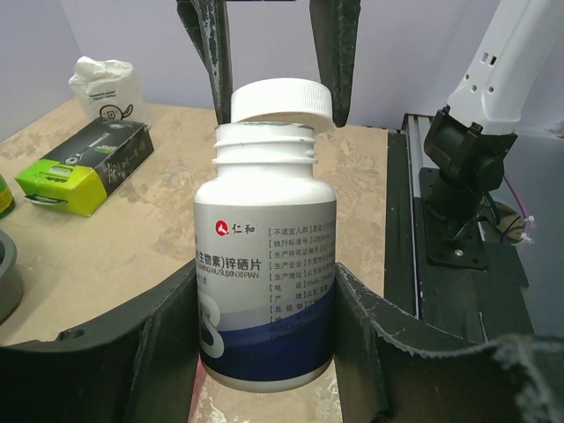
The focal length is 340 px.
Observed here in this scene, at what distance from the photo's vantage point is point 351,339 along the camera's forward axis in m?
0.10

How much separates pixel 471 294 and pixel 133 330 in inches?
15.68

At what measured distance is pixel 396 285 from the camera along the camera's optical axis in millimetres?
407

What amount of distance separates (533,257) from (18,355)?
1.684 feet

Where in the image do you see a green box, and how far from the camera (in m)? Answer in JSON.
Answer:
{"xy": [79, 163], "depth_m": 0.493}

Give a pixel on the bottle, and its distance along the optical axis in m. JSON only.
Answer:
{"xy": [264, 264], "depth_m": 0.103}

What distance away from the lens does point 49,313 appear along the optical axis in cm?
37.4

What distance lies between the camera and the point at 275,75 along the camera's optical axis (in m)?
0.70

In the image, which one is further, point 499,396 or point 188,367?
point 188,367

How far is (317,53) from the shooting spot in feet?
0.46

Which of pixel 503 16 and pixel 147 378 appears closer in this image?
pixel 147 378

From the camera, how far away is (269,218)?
101 mm

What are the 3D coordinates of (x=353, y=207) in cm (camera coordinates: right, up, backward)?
(9.7, 1.0, -50.5)

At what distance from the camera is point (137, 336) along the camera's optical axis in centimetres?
7.8

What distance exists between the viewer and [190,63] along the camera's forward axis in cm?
72.5

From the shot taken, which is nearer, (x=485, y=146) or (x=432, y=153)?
(x=485, y=146)

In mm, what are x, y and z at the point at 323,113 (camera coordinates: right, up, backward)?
(13, 35, -120)

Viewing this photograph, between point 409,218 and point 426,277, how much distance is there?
109 mm

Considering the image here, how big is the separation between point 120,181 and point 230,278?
500 mm
